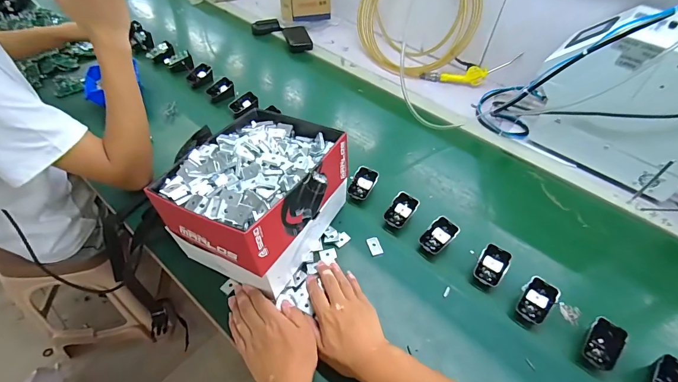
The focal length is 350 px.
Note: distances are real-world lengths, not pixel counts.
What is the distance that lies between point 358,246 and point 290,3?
0.903 metres

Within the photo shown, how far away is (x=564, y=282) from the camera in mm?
632

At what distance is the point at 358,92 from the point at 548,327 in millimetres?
703

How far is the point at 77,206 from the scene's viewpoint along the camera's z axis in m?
0.767

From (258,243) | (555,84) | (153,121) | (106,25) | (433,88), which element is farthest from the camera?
(433,88)

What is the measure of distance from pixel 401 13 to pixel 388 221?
2.574 ft

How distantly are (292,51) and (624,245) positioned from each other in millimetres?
990

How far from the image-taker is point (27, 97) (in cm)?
53.7

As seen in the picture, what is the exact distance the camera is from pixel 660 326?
1.963 ft

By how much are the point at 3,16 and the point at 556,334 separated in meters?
1.668

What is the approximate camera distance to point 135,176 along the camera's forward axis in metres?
0.646

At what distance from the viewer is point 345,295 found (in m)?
0.512

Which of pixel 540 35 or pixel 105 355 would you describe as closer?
pixel 540 35

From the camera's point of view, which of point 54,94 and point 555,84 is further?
point 54,94

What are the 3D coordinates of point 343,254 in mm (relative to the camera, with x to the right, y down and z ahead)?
(8, 111, 601)

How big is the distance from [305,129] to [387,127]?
41.6 centimetres

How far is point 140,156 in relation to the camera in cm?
64.4

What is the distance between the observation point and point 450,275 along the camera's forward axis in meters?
0.602

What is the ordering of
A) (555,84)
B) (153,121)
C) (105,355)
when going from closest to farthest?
(555,84) → (153,121) → (105,355)

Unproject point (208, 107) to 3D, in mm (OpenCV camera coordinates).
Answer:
(-336, -213, 895)

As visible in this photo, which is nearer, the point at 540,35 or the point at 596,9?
the point at 596,9

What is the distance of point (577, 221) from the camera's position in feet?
2.262

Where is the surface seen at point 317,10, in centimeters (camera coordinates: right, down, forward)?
(-7.0, -60.5, 117.0)
